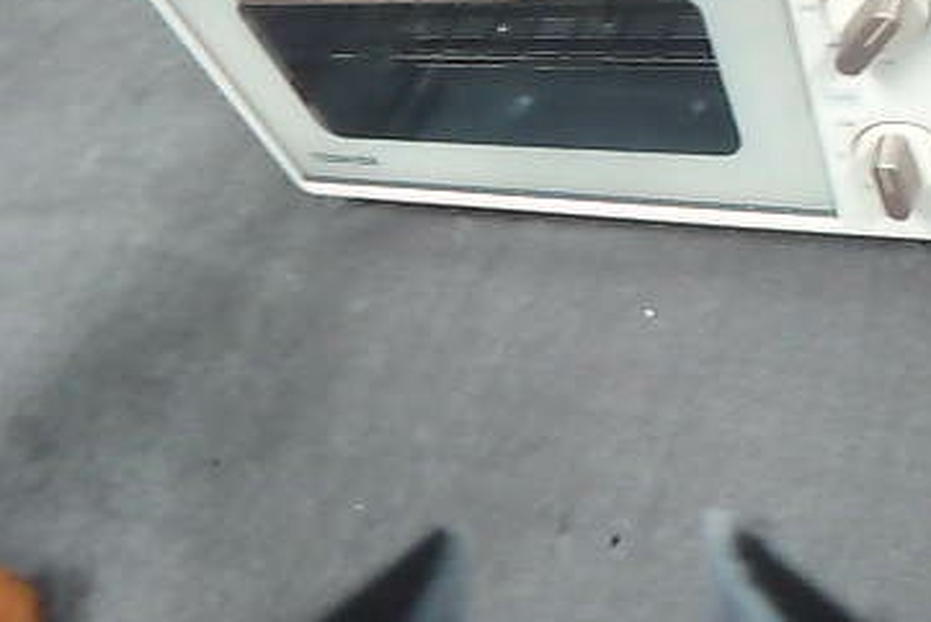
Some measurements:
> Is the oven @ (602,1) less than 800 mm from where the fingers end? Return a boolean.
True
